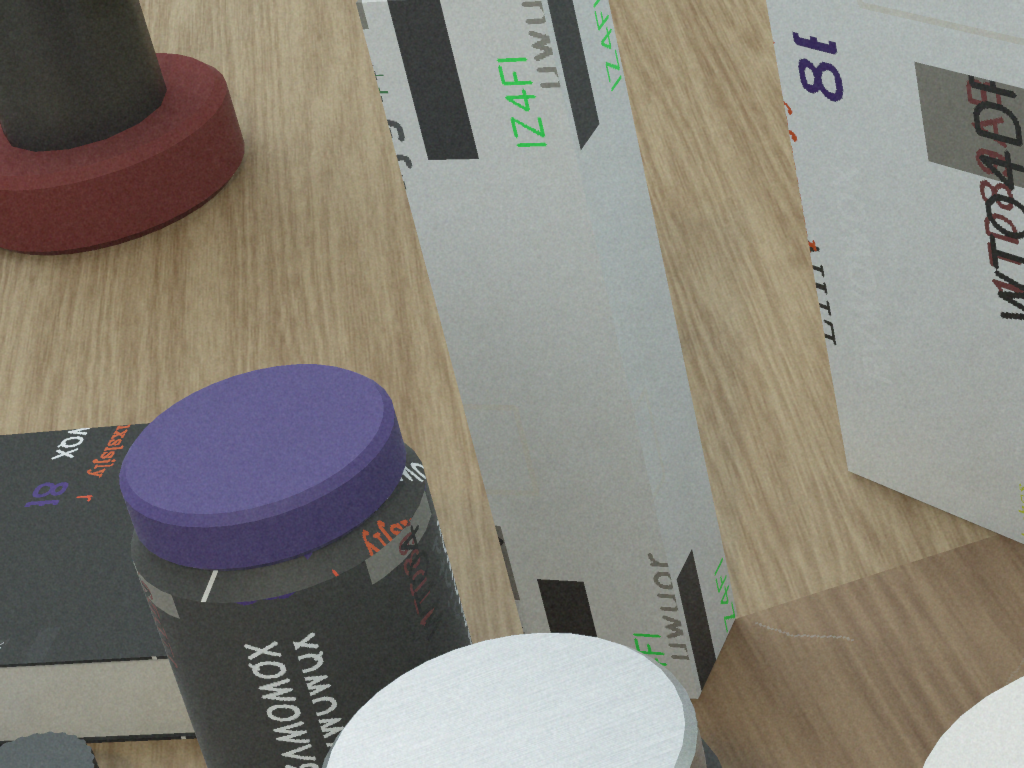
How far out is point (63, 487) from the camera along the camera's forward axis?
29.52 inches

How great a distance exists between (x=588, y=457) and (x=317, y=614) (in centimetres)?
10.5

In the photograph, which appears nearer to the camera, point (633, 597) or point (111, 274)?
point (633, 597)

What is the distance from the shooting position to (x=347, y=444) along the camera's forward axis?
1.756 feet

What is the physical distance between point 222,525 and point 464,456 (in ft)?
0.83

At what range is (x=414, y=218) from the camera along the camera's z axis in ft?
1.94

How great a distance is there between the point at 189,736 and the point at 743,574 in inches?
6.25

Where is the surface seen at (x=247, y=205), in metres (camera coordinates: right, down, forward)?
(-0.102, -0.069, 0.960)

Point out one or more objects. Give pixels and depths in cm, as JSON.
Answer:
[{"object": "jar", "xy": [287, 558], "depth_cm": 52.7}]

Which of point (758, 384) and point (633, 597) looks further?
point (758, 384)

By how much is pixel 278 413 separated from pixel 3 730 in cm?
18.8

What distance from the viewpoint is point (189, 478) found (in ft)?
1.76

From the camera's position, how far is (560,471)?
2.025 feet

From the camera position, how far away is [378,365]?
32.73 inches

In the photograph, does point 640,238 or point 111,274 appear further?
point 111,274

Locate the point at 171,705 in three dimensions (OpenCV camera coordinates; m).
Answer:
(-0.093, 0.087, 0.674)

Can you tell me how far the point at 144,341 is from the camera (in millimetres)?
882

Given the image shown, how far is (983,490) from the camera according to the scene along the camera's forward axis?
2.205ft
